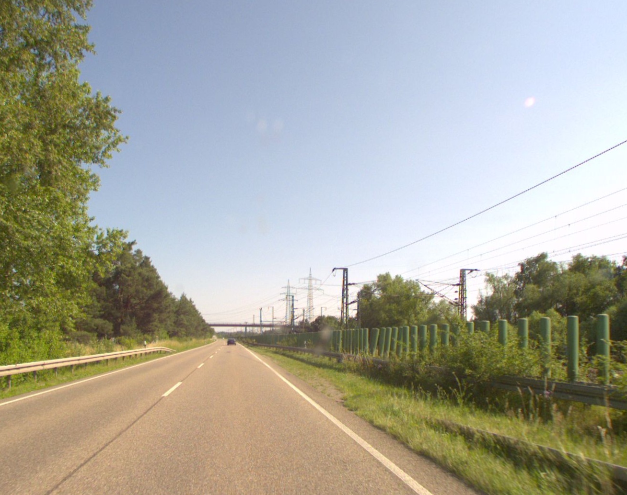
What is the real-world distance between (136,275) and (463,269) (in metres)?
43.4

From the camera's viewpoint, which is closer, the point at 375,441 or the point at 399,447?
the point at 399,447

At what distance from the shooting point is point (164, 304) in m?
68.3

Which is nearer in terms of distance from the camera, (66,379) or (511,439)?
(511,439)

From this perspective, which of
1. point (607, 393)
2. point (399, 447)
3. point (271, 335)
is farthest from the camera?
point (271, 335)

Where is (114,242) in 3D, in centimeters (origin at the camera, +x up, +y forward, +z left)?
(52, 3065, 1373)

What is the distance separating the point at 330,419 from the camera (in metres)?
8.23

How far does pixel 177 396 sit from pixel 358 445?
21.4ft

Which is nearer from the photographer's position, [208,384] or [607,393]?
[607,393]

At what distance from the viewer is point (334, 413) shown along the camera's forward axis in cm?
899

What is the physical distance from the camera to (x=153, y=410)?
889 cm

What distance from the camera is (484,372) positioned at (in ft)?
33.7

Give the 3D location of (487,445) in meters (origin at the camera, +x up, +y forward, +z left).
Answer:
(-2.43, 5.87, -2.10)

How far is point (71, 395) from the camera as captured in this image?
1136 cm

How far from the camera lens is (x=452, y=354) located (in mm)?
13127

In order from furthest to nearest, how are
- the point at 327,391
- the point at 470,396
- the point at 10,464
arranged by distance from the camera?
the point at 327,391 → the point at 470,396 → the point at 10,464

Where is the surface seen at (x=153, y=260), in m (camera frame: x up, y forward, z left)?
(-1.79, 76.26, 27.38)

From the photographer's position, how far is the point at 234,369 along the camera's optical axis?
21435mm

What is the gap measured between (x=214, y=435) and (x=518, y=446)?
403 cm

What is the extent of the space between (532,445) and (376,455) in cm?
174

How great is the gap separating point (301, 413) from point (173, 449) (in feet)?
11.8

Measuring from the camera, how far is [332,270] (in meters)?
53.8

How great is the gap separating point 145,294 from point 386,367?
56.1 metres
